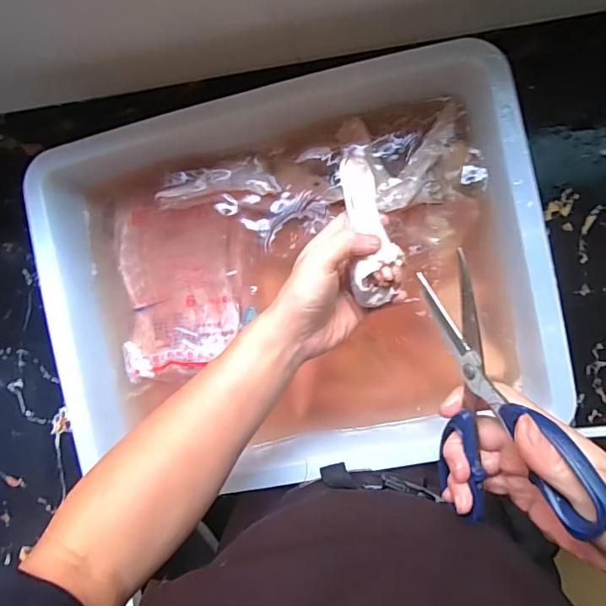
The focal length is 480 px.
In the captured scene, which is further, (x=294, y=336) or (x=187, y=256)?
(x=187, y=256)

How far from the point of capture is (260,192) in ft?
1.72

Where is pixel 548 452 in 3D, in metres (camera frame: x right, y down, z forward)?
(0.130, 0.079, 0.255)

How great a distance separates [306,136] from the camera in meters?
0.51

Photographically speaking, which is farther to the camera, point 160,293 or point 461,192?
point 160,293

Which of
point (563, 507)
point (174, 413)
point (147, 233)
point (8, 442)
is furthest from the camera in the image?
point (8, 442)

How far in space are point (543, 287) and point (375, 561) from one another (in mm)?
295

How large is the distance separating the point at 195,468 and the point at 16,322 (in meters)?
0.42

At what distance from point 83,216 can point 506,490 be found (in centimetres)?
48.5

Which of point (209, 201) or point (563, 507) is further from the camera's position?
point (209, 201)

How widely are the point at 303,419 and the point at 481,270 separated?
0.26 m

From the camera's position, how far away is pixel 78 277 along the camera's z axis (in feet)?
1.71

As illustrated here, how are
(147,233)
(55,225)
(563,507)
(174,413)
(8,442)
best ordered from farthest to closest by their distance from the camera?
(8,442) → (147,233) → (55,225) → (174,413) → (563,507)

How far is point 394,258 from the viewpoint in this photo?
38.5 centimetres

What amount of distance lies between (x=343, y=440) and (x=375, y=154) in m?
0.30

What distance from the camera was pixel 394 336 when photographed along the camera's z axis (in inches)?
20.62

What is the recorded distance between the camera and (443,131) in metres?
0.50

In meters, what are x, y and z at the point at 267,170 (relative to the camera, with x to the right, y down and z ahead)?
(-0.038, -0.144, 0.526)

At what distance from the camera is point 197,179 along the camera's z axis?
20.78 inches

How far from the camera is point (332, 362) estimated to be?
1.768 ft

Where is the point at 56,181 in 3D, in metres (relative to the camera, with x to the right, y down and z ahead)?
(-0.253, -0.124, 0.495)

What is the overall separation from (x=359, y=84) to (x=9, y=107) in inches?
15.70

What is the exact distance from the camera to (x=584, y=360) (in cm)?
57.5
